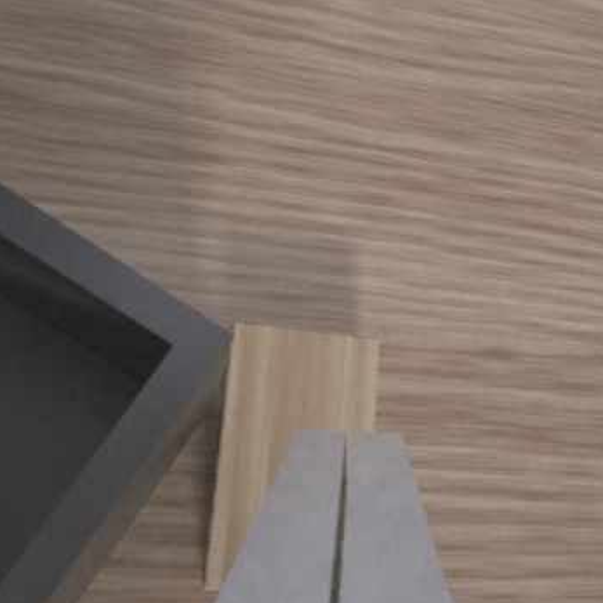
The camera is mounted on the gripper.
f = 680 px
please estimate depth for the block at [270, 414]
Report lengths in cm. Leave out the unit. 16.2
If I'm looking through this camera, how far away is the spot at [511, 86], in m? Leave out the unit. 0.224
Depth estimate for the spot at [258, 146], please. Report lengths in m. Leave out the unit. 0.203
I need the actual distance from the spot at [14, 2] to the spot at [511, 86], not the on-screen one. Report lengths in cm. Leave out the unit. 15.2
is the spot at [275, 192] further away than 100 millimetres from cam yes
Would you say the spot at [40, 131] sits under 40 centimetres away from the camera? yes
